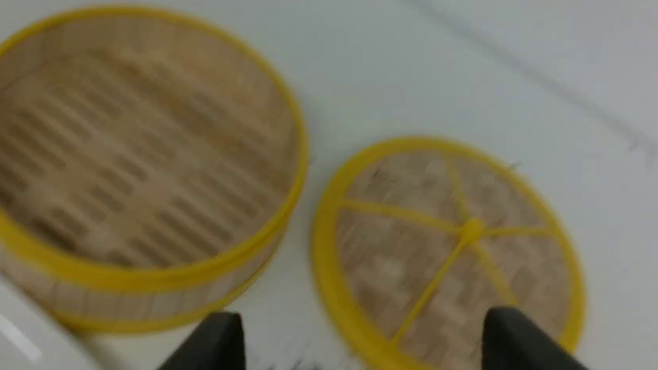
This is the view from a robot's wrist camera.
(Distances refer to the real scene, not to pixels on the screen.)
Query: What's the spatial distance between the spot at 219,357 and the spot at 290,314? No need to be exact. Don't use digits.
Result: Forty-one centimetres
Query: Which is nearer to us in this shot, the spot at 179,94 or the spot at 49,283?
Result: The spot at 49,283
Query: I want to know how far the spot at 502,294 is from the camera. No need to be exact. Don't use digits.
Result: Fifty-two centimetres
